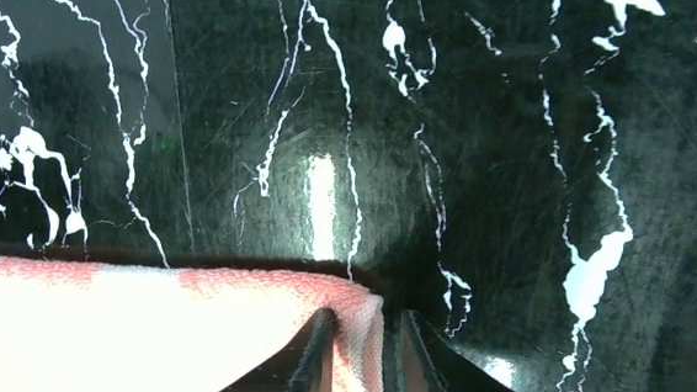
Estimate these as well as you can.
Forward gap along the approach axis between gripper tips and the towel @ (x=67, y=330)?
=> 0.011 m.
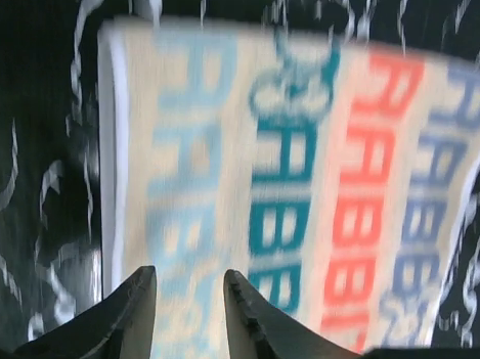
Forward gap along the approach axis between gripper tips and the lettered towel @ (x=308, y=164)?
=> 0.098 m.
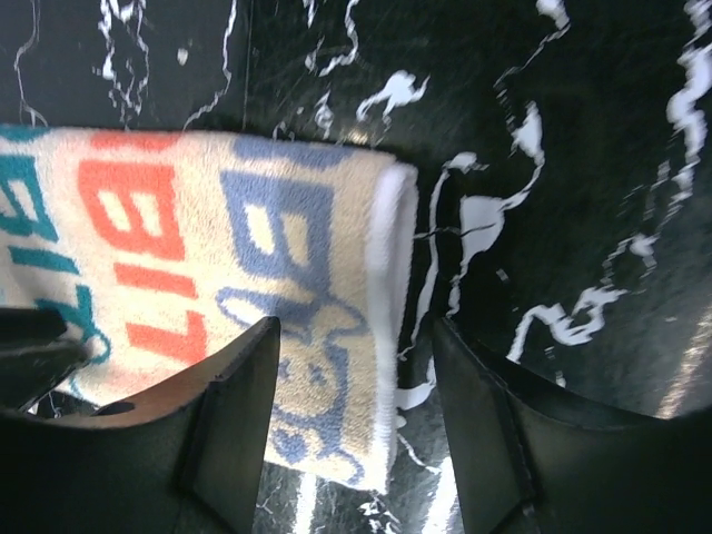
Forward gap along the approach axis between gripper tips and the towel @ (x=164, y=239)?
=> 0.027 m.
